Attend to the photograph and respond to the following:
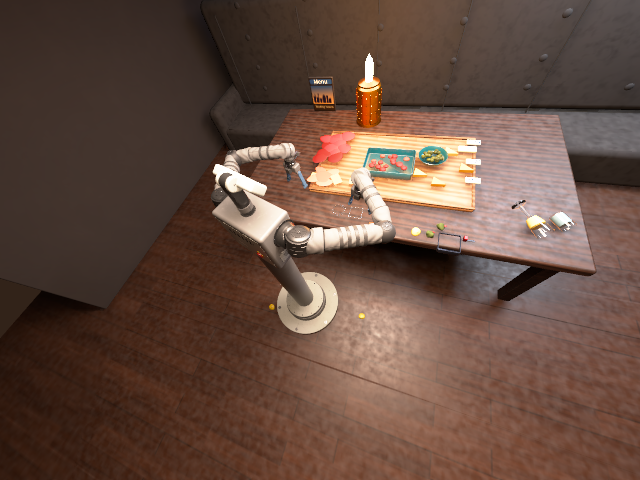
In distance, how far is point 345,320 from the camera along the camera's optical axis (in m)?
1.988

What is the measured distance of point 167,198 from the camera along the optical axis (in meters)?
2.836

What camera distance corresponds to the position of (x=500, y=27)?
1905 millimetres

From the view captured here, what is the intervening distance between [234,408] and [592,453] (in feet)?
7.389

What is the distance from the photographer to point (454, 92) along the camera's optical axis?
7.826 feet

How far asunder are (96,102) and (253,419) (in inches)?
113.39

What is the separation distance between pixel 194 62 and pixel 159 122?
0.914 metres

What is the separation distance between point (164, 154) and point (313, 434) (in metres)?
3.053

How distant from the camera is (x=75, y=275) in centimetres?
213.1

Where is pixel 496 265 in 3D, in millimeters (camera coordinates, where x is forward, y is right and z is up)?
(2014, 1482, -214)

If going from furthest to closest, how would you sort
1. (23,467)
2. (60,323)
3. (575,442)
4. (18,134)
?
(60,323), (23,467), (18,134), (575,442)

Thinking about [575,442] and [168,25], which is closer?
[575,442]

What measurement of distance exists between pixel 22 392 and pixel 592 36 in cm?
550.9

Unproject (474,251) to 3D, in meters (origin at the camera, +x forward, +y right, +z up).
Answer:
(1.351, 0.871, -0.065)

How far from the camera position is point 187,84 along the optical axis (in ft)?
9.240

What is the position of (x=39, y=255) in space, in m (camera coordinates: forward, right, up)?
(1.890, -2.210, -0.122)

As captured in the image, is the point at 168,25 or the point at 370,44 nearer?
the point at 370,44

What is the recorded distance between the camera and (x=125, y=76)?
2.218 meters

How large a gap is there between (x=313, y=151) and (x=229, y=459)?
7.697 feet

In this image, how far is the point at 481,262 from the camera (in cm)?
204.7

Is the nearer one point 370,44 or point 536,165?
point 536,165

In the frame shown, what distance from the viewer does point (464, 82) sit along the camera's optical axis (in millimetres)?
2289

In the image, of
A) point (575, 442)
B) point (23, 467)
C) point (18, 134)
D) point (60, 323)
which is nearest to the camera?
point (575, 442)
